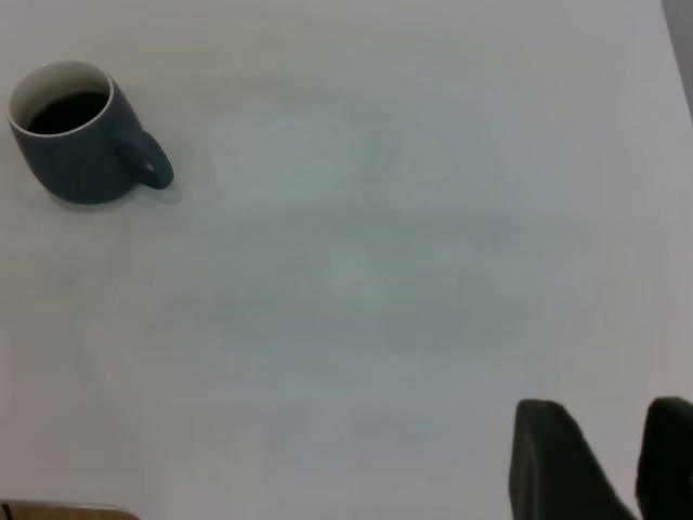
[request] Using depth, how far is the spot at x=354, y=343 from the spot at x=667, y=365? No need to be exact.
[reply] 238 mm
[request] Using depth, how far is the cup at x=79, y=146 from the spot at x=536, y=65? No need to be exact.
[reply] 430 mm
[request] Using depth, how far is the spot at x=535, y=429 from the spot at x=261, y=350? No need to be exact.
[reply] 403 mm
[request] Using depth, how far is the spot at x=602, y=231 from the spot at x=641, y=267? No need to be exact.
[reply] 43 mm
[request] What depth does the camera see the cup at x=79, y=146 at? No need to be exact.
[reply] 504 mm
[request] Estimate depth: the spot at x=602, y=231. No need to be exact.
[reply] 561 mm
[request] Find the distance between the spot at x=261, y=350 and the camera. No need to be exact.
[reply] 500 mm
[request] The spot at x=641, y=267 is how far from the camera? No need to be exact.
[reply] 545 mm
